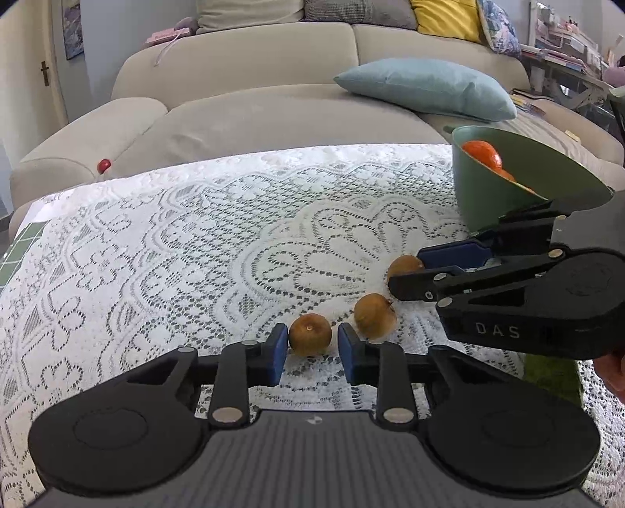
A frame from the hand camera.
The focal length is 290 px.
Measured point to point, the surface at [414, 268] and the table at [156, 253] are 8.7 inches apart.
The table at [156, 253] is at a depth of 9.5 inches.
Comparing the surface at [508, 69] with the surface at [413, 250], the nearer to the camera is the surface at [413, 250].
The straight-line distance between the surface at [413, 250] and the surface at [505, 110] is 22.1 inches.
